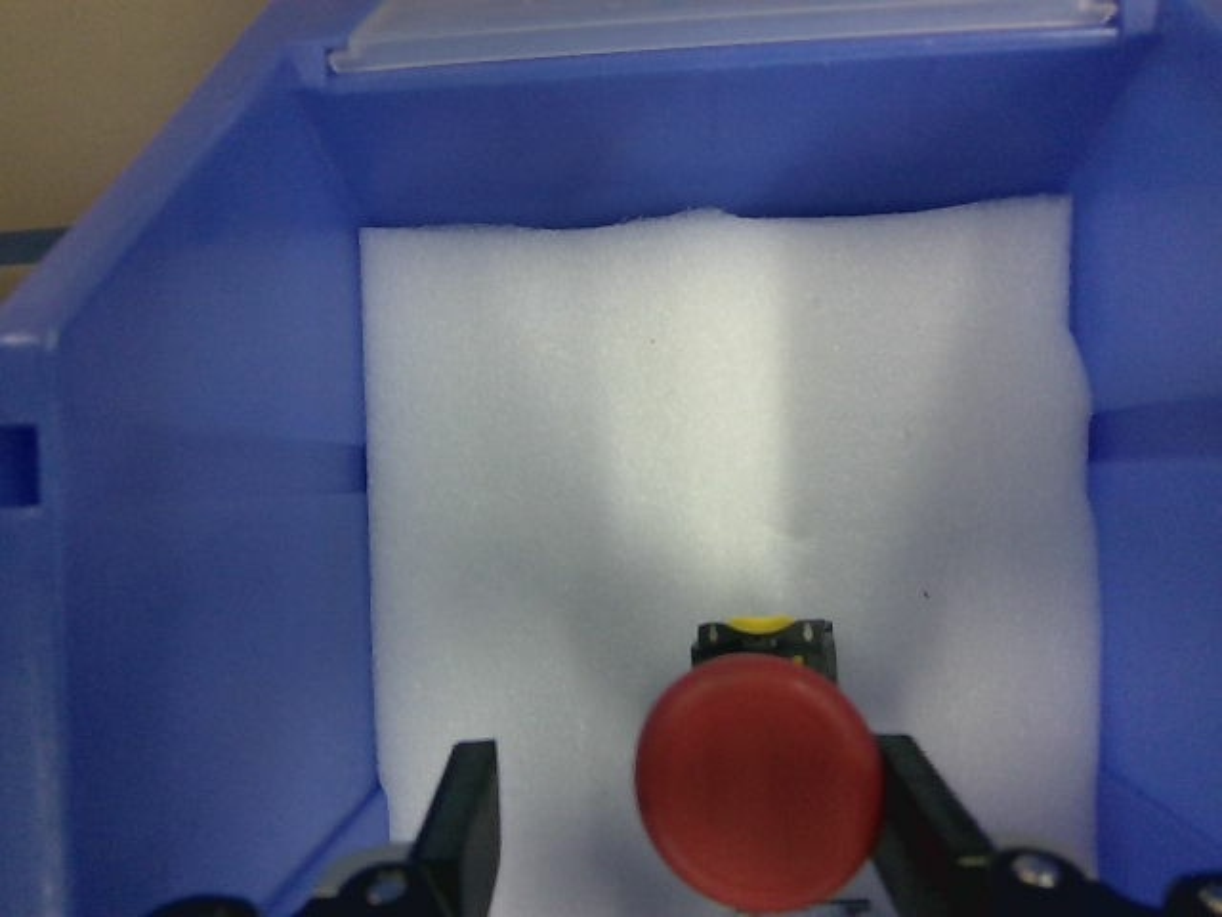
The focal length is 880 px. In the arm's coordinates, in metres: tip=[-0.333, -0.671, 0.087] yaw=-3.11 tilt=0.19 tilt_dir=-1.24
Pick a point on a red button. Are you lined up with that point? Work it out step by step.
Red button: at (757, 759)
Spot straight below the gripper: (682, 784)
Offset right in the picture ≈ 0.012 m
Offset up in the picture ≈ 0.009 m
Picture right, in the arm's axes = (cos(yaw), sin(yaw)) = (cos(-3.11), sin(-3.11)) = (-1.000, -0.032)
Picture up, in the arm's axes = (-sin(yaw), cos(yaw)) = (0.032, -1.000)
Move = offset right × picture right + offset up × picture up = 0.012 × (-1.000, -0.032) + 0.009 × (0.032, -1.000) = (-0.012, -0.009) m
Target = tip + move = (-0.333, -0.671) + (-0.012, -0.009) = (-0.345, -0.680) m
Length of the move = √((-0.012)² + (-0.009)²) = 0.015 m
Lined up (within 0.02 m)? 0.015 < 0.02, so yes
